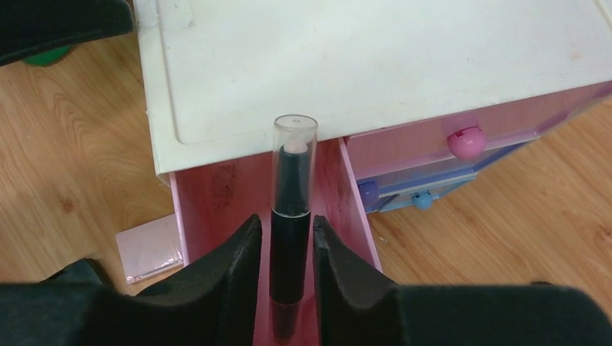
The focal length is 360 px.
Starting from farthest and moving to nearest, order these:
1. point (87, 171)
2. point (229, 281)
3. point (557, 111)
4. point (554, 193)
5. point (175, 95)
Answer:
point (554, 193) → point (87, 171) → point (557, 111) → point (175, 95) → point (229, 281)

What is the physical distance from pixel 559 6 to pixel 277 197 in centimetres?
16.8

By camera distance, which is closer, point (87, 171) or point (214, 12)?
point (214, 12)

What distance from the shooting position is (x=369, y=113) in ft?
0.496

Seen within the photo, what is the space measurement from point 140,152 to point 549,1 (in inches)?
14.73

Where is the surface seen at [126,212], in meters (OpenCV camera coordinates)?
(-0.186, 0.041, 0.369)

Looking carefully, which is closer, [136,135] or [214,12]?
[214,12]

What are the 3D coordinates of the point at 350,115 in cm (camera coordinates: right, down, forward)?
(1.8, -2.4, 15.1)

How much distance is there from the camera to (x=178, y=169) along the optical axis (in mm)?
137

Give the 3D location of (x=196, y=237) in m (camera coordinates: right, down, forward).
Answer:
(-0.048, 0.028, 0.156)

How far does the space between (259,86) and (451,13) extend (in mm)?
100

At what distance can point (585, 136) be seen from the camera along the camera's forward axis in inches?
16.91

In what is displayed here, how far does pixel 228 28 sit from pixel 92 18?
0.054 m

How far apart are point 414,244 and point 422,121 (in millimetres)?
252

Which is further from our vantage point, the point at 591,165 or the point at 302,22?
the point at 591,165

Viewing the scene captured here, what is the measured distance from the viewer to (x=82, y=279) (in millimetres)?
327

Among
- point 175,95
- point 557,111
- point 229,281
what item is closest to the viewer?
point 229,281

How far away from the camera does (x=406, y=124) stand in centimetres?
15.2

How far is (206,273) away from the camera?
0.085 meters

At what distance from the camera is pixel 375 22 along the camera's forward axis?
0.168m

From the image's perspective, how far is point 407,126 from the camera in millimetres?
157

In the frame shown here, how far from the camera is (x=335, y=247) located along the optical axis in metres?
0.105

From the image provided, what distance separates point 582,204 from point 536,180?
0.056 m
